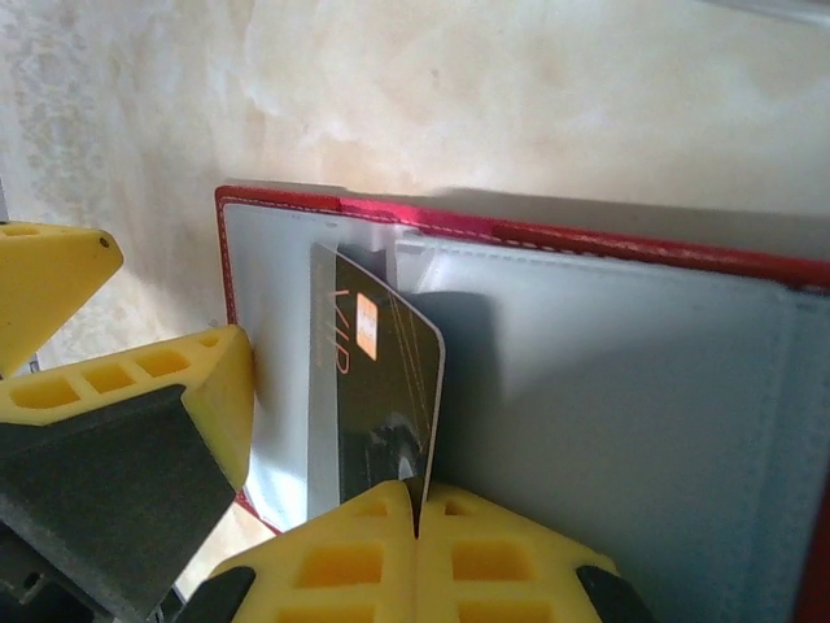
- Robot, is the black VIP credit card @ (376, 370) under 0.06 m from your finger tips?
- yes
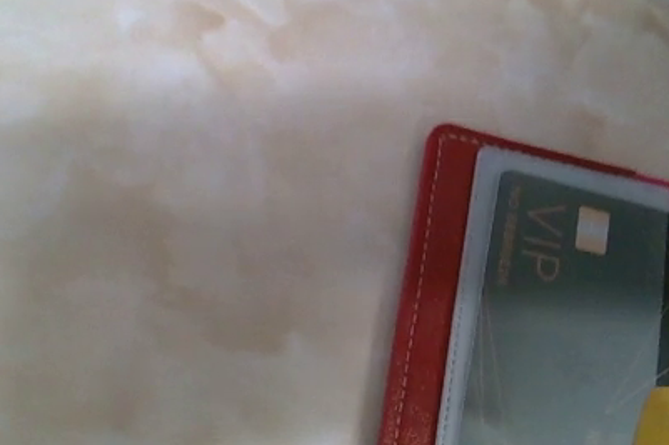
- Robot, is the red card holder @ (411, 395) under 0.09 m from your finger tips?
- yes
